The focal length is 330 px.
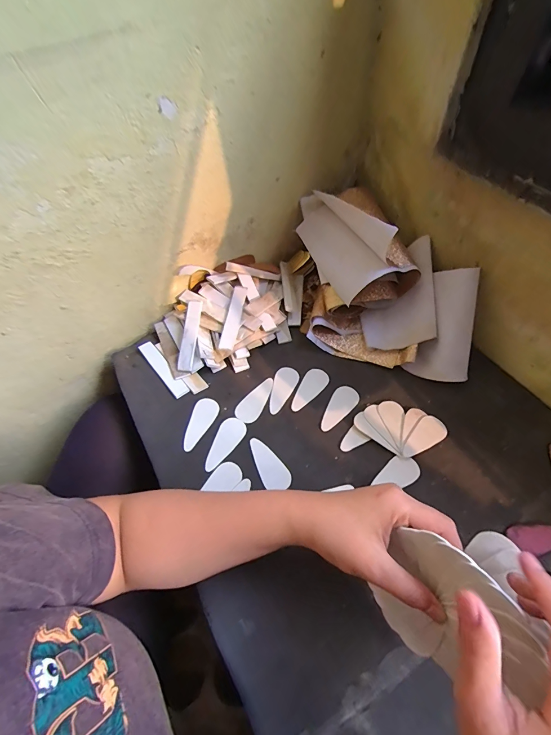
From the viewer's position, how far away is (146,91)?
0.319 metres

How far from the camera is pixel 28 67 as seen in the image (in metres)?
0.272

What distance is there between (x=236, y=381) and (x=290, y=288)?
17.7 centimetres

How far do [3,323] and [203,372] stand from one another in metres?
0.240

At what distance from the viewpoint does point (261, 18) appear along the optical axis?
0.319m

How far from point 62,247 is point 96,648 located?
1.246ft

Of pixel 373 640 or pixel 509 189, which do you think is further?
pixel 509 189

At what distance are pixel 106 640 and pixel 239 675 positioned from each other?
0.396ft

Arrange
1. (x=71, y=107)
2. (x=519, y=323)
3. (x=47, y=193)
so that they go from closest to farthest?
1. (x=71, y=107)
2. (x=47, y=193)
3. (x=519, y=323)

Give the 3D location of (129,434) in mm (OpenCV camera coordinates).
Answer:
(-217, 99, 495)

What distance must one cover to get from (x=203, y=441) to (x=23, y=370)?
0.888 ft

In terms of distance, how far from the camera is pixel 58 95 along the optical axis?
28.3cm

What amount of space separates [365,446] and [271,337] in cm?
19.7

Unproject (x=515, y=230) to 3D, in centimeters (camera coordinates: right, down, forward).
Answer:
(25.8, -14.8, 35.8)

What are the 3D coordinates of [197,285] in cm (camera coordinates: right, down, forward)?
(-12.0, -12.6, 51.1)

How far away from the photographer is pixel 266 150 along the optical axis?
0.418m

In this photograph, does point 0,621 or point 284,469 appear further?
point 284,469

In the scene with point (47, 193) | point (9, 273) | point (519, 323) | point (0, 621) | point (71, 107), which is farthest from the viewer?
point (519, 323)

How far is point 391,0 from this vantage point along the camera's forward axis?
0.353 metres

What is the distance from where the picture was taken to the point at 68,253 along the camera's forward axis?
382 mm

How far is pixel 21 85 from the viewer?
0.294 m

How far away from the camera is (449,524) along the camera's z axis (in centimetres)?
23.9

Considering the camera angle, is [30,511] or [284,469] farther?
[284,469]
